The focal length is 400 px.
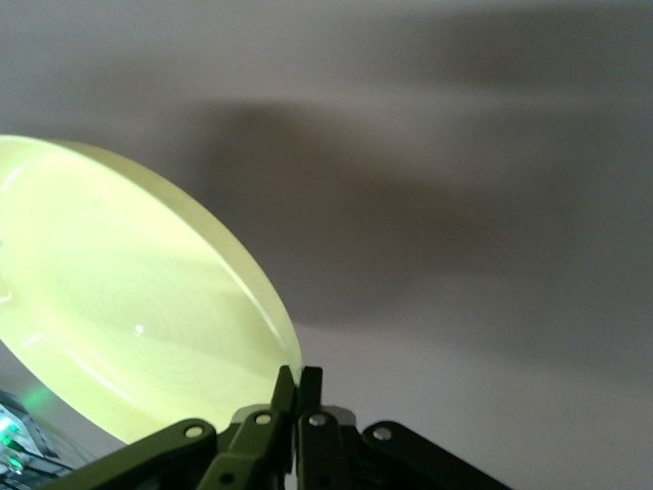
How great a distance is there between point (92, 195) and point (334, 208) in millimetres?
160

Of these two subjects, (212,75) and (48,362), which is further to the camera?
(212,75)

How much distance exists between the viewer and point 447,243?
26.2 centimetres

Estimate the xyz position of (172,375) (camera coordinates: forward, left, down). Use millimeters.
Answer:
(197, 79, 65)

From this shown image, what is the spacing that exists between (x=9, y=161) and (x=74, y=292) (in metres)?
0.069

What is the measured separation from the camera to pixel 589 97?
0.640 ft

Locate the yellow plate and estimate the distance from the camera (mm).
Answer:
(133, 315), 185 mm

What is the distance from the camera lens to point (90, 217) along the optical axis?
16.1 cm

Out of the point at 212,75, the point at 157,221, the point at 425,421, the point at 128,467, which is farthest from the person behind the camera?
the point at 425,421

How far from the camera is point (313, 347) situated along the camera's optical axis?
359 millimetres

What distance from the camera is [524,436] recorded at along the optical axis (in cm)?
31.8

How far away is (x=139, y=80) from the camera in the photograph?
289mm

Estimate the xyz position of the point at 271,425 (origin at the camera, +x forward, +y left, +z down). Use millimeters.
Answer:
(115, 17, 52)

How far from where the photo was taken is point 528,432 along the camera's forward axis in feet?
1.031

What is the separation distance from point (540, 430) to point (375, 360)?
13.8 centimetres

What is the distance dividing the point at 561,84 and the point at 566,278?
0.115 metres

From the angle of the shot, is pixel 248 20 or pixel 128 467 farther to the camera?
pixel 248 20

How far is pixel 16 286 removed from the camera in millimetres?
194
